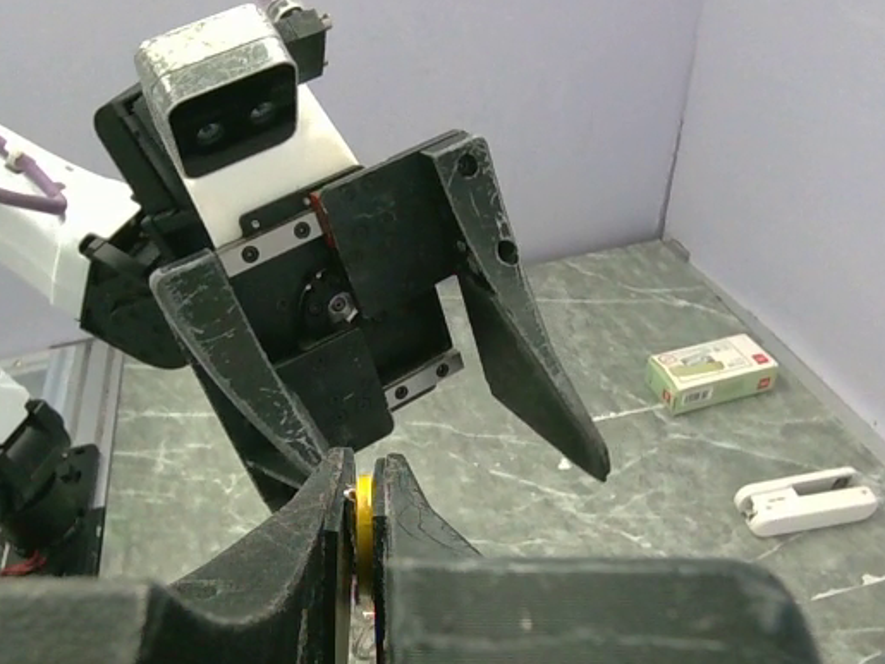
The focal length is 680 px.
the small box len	0.119 metres.
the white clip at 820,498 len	0.104 metres.
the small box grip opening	0.063 metres.
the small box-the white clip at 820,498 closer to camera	The white clip.
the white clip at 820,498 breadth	0.043 metres.
